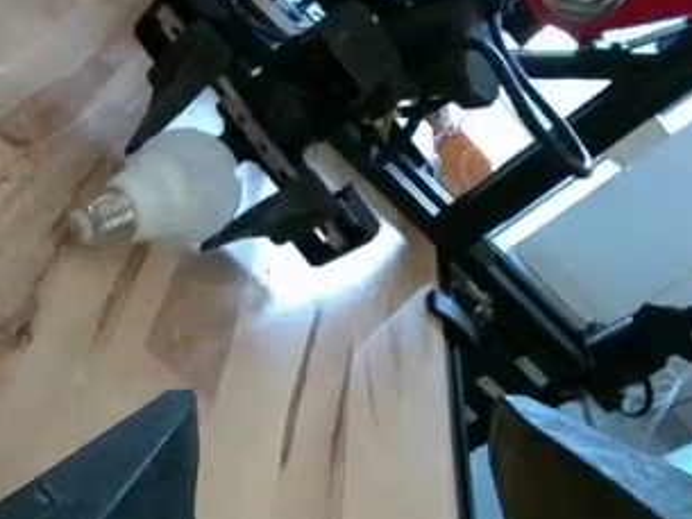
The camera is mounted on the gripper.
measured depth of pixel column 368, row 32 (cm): 40.2
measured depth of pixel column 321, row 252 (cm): 45.8
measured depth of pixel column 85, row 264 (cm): 32.9
